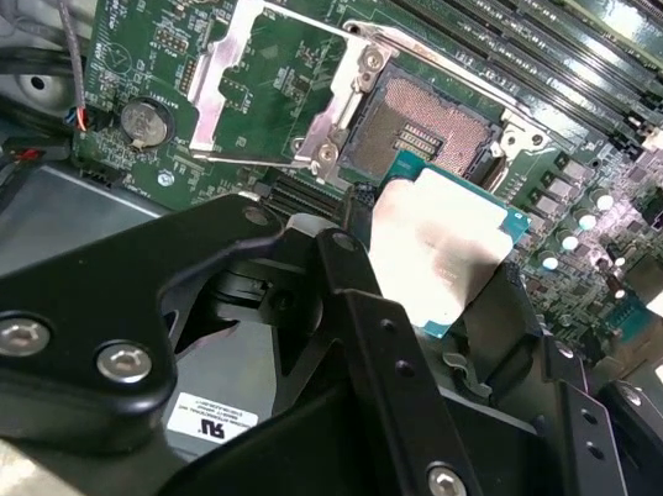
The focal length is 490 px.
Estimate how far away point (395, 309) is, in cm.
9.6
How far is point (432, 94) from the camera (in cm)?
21.2
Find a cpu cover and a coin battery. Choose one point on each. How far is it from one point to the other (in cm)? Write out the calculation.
Cpu cover: pixel (266, 74), depth ≈ 21.1 cm
Coin battery: pixel (145, 122), depth ≈ 21.7 cm
Gap across the image ≈ 5.9 cm
Depth gap = 21.7 − 21.1 = 0.6 cm
Straight-line distance = √(gap across the image² + depth gap²) = √(5.9² + 0.6²) = 5.9 cm
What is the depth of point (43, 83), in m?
0.23
